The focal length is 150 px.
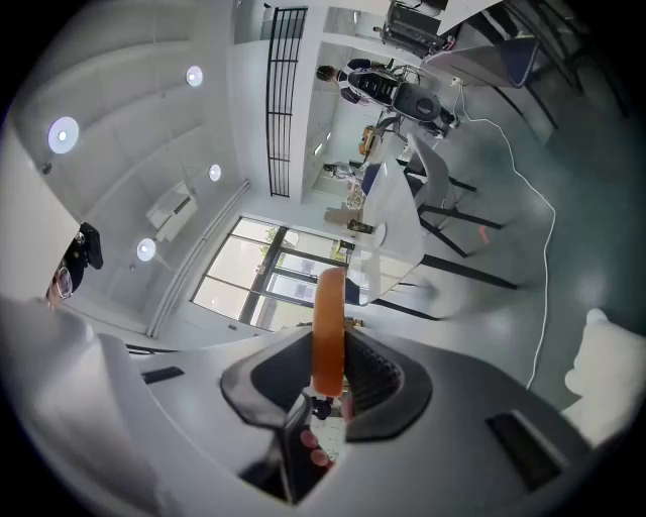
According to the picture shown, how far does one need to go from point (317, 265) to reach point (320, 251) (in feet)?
1.718

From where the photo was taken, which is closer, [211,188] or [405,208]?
[405,208]

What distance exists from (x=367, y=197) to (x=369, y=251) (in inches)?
30.30

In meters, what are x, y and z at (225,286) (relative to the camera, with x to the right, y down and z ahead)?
(-2.989, 0.931, 3.985)

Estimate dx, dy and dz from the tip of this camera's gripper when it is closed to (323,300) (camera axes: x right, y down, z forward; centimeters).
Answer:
(0.5, -2.2, -0.6)

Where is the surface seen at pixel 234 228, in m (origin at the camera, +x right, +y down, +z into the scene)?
(-3.335, -0.948, 5.003)

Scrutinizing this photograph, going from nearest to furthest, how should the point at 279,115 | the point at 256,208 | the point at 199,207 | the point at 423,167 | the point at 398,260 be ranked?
the point at 398,260, the point at 423,167, the point at 279,115, the point at 199,207, the point at 256,208

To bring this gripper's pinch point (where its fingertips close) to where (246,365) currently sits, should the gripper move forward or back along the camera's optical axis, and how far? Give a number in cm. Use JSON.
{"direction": "back", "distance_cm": 5.4}

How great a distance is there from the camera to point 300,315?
3994 millimetres

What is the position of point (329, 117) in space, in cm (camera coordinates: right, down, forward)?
(10.3, -494.1, 439.4)

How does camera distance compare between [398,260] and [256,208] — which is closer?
[398,260]

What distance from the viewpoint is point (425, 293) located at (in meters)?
1.237

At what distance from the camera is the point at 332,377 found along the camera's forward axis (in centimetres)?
8.7

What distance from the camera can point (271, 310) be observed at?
3946 mm

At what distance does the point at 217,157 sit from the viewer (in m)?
3.894

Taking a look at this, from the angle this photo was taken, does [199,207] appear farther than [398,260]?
Yes

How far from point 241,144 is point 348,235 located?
4.874 meters

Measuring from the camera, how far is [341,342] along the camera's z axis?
9.0 cm

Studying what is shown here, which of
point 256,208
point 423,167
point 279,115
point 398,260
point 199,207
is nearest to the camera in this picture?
point 398,260

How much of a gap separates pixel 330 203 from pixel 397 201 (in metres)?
5.466

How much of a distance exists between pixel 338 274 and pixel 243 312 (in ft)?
14.985

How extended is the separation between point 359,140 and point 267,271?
5.956 m

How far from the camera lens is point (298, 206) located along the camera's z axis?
5622mm

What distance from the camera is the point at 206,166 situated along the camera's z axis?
3.678 metres

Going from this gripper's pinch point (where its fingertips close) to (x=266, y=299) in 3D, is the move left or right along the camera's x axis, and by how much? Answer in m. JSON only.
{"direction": "left", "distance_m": 1.686}

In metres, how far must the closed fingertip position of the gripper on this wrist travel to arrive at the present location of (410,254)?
0.571

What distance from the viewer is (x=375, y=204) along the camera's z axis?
1.213 m
